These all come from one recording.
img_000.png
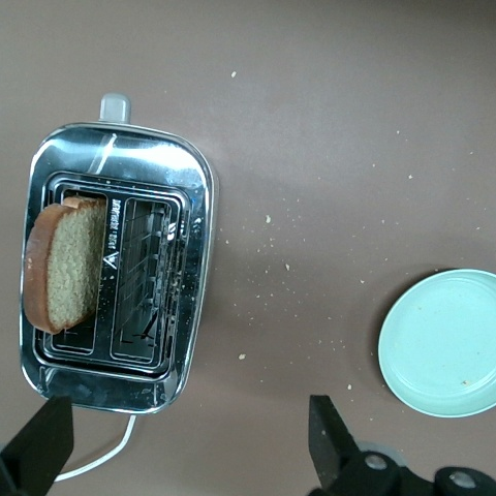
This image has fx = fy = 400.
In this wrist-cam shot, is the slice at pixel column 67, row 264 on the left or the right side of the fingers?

left

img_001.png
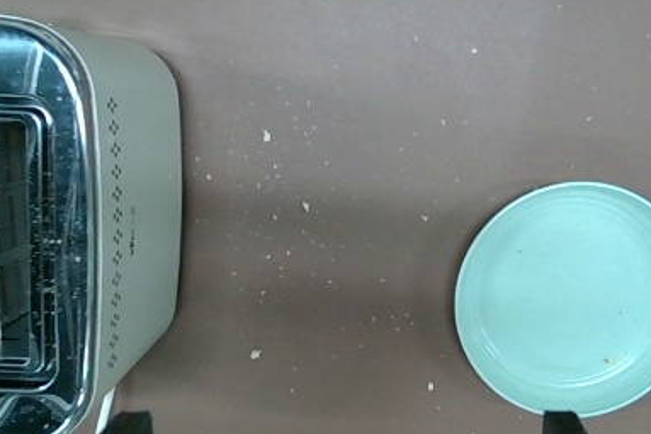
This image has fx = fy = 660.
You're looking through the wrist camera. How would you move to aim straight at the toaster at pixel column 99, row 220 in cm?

left by 15.4 and up by 1.9

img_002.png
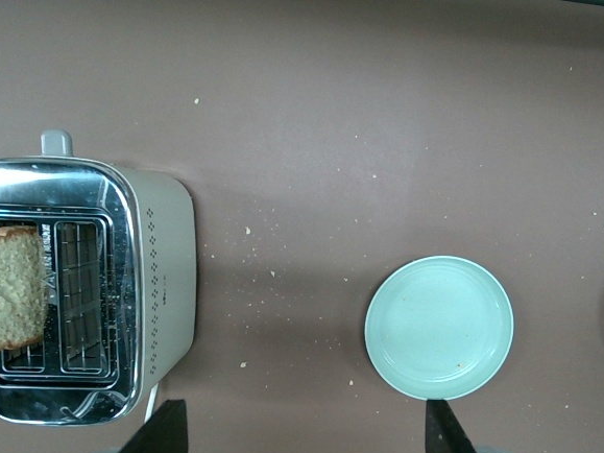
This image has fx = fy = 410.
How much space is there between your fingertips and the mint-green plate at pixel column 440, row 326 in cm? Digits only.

41.9

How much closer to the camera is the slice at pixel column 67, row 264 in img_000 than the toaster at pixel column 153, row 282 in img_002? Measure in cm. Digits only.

8.2

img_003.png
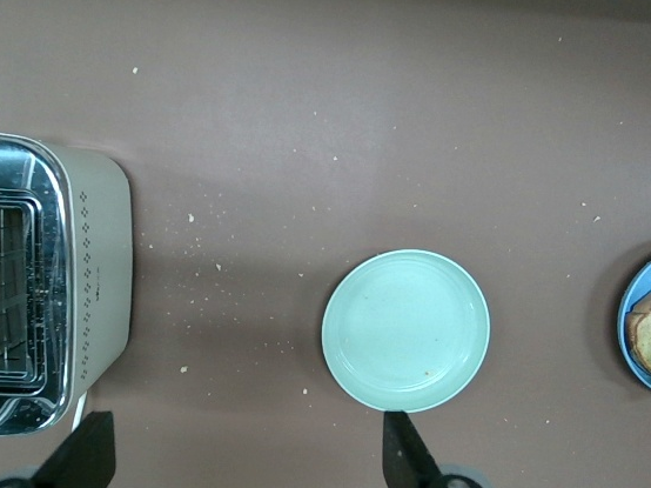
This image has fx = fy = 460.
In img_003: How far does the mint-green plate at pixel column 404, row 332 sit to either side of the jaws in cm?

right by 16.2

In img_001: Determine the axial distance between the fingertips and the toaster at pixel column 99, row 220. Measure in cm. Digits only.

20.7

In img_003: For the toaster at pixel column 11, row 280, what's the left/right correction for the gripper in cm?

left by 21.5

